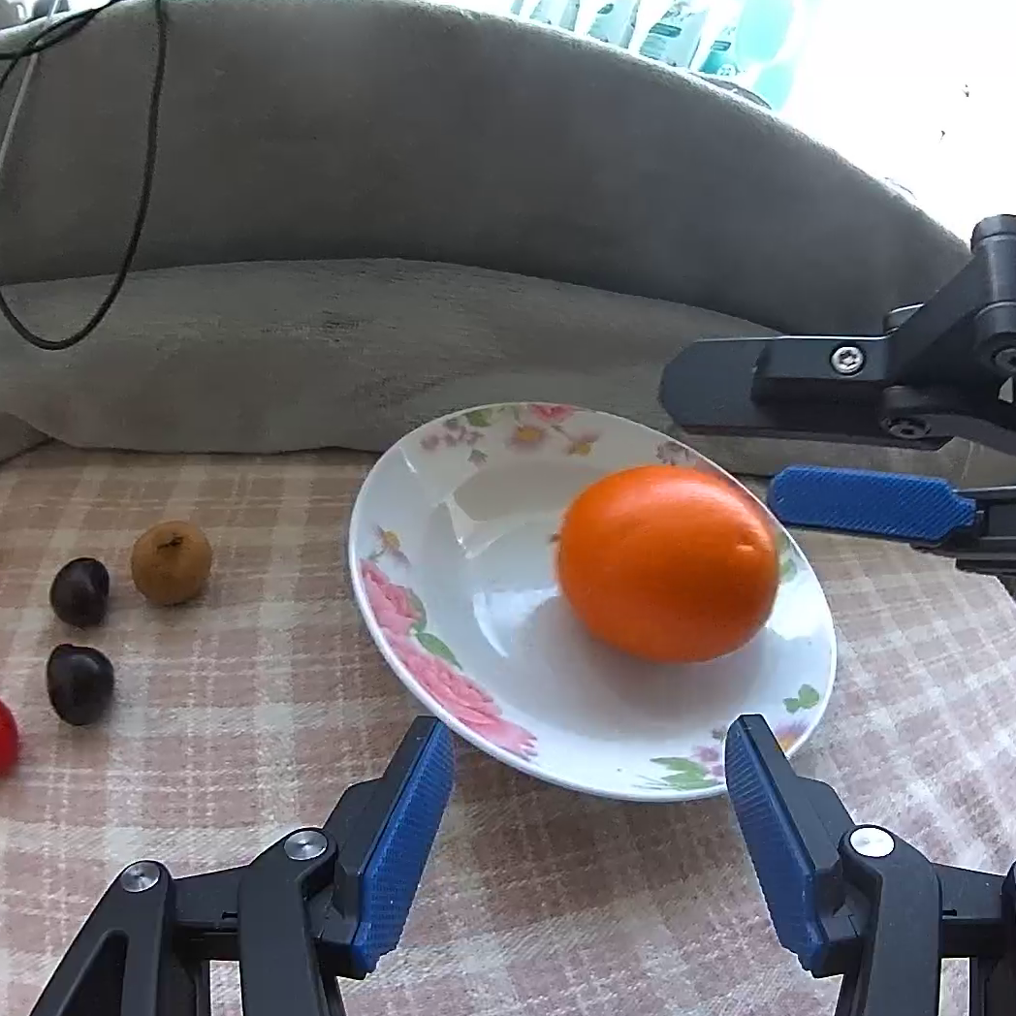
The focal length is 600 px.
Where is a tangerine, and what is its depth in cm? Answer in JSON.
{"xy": [665, 556], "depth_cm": 17.5}
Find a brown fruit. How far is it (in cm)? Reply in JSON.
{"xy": [170, 556], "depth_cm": 15.4}
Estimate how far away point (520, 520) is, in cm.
23.6
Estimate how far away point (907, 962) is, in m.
0.050
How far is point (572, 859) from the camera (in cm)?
16.1
